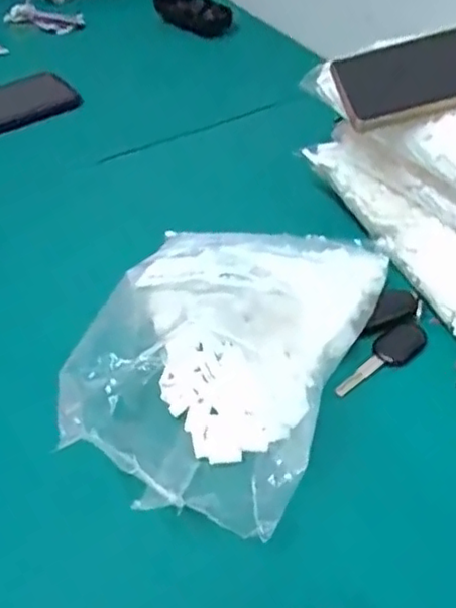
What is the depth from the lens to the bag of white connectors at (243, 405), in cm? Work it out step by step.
Opposite edges: (264, 233), (144, 509)
True span across the view ≈ 19.1 cm
Apparent span = √((264 − 144)² + (509 − 233)²) = 301 px
Focal length ≈ 660 px
Depth = focal length × true span / apparent span = 660 × 19.1 / 301 = 41.9 cm
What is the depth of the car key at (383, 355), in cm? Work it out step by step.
Opposite edges: (336, 388), (425, 333)
True span across the view ≈ 7.3 cm
Apparent span = √((425 − 336)² + (388 − 333)²) = 105 px
Depth = focal length × true span / apparent span = 660 × 7.3 / 105 = 45.9 cm
